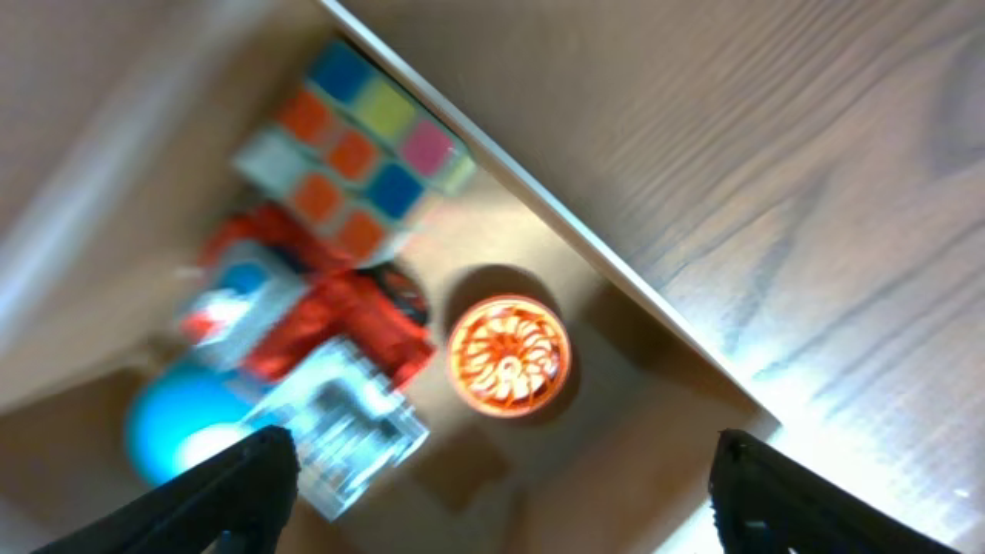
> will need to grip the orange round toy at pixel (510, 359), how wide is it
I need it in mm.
About 53 millimeters.
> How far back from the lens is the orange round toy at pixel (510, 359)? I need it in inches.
About 8.4 inches.
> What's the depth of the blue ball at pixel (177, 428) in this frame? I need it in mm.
About 181 millimeters.
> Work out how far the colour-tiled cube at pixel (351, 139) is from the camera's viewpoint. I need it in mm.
About 166 millimeters.
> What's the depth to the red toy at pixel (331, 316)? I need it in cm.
About 17.1 centimeters.
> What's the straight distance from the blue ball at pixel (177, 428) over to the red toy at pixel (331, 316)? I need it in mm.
About 74 millimeters.
